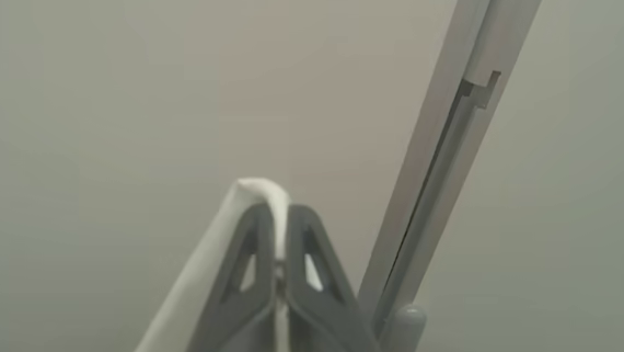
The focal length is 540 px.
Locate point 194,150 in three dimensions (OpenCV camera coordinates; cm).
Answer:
(-9.3, -2.0, 42.0)

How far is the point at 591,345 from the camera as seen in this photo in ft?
2.121

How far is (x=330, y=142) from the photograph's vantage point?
0.442 metres

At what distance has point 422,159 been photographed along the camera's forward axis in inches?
18.61

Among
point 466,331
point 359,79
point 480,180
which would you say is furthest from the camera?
point 466,331

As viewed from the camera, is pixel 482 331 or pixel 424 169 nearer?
pixel 424 169

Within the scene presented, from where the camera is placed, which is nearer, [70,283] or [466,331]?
[70,283]

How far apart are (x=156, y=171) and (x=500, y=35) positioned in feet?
0.968

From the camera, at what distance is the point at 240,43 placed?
1.257 feet

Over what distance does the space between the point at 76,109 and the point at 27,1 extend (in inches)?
3.18

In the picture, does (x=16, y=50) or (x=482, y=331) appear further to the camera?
(x=482, y=331)

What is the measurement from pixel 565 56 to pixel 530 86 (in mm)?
36

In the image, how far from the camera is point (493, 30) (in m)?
0.428

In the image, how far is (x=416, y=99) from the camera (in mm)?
440

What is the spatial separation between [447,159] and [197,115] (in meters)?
0.221

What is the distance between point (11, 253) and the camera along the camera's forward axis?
430 millimetres

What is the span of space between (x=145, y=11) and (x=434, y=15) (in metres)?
0.211

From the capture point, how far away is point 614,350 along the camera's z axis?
659 millimetres

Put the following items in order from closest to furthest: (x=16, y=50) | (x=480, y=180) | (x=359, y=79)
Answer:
(x=16, y=50) < (x=359, y=79) < (x=480, y=180)

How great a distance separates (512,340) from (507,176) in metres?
0.224

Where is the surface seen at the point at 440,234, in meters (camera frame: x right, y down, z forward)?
(0.121, 0.055, 0.523)

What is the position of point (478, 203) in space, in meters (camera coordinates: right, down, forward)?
(0.154, 0.025, 0.511)

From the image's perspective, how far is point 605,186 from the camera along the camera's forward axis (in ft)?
1.727
